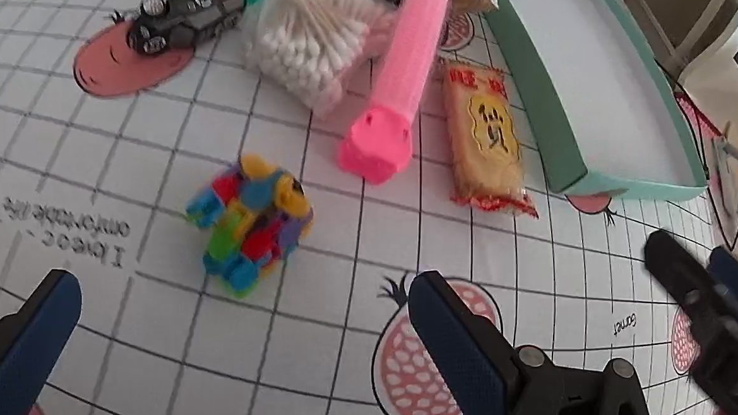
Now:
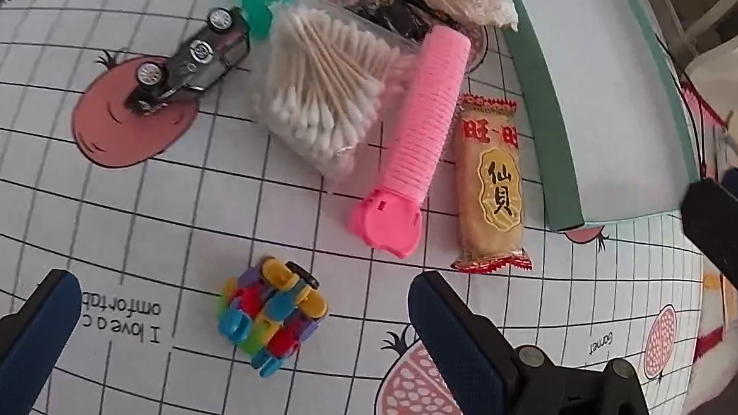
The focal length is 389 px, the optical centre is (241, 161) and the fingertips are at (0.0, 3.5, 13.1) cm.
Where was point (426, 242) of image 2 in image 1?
[421, 185]
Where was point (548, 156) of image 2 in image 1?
[541, 121]
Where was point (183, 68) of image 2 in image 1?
[183, 5]
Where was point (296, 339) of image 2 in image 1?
[275, 240]
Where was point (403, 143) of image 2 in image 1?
[388, 65]
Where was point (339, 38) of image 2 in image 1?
out of view
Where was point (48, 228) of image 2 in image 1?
[31, 149]
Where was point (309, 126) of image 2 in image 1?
[296, 52]
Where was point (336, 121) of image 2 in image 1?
[322, 50]
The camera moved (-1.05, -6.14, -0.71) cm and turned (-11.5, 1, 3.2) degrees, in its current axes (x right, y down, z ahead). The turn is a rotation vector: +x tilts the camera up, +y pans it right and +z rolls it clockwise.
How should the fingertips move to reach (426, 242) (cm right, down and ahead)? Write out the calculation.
In image 1: (421, 185)
Lens distortion: noticeable, but triangulation still works here
Without the rotation = (421, 185) rotated by (11.5, -1, -3.2) degrees = (413, 97)
Parallax in y = 97 - 242 = -145 px
Pixels from centre = 97 - 161 = -64 px
Depth = (focal length × move down - pixels from centre × move ahead) / parallax = (389 × (-6.14) - (-64) × (-0.71)) / (-145) = (-2388.46 - 45.44) / (-145) = -2433.9 / (-145) = 16.8 cm
Right of the camera ≈ 8.8 cm
Down from the camera ≈ 3.9 cm
Offset = (right, down, depth) - fingertips = (8.8, 3.9, 16.8) - (0.0, 3.5, 13.1) = (8.8, 0.4, 3.7) cm
Between the fingers? no
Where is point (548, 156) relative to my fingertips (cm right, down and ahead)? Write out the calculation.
In image 1: (541, 121)
Lens distortion: too large to triangulate
Depth by eye ≈ 17.1 cm
Right of the camera ≈ 17.5 cm
Down from the camera ≈ -0.3 cm
Offset = (right, down, depth) - fingertips = (17.5, -0.3, 17.1) - (0.0, 3.5, 13.1) = (17.5, -3.8, 4.0) cm
Between the fingers? no
